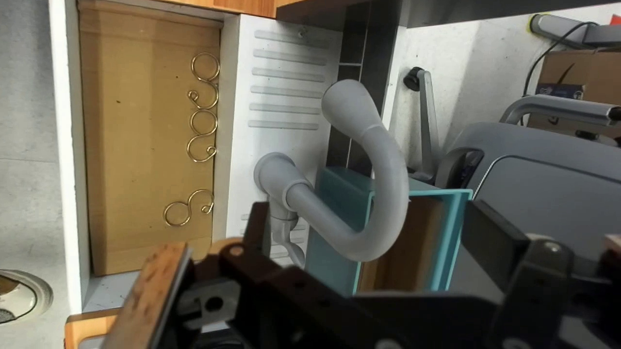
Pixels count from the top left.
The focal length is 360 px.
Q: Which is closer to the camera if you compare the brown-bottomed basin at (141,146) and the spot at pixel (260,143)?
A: The spot at pixel (260,143).
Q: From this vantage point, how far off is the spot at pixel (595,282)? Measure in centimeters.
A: Roughly 11.1 cm.
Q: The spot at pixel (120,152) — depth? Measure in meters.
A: Roughly 0.453 m.
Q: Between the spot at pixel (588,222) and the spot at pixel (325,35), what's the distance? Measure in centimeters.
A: Roughly 43.3 cm.
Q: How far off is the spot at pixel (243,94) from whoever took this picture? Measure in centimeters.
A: Roughly 38.8 cm.
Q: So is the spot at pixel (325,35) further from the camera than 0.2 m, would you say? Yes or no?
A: Yes.
